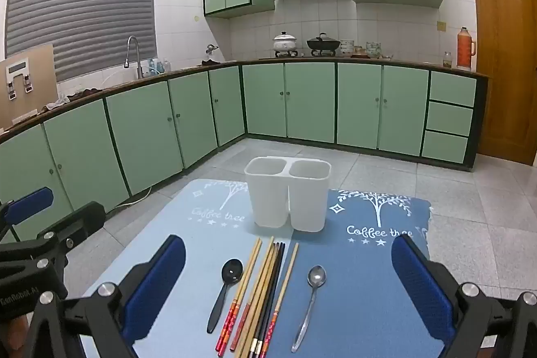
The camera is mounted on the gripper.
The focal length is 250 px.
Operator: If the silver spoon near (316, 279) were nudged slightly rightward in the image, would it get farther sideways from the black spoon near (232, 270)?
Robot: yes
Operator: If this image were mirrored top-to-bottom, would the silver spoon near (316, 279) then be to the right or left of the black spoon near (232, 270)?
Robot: right
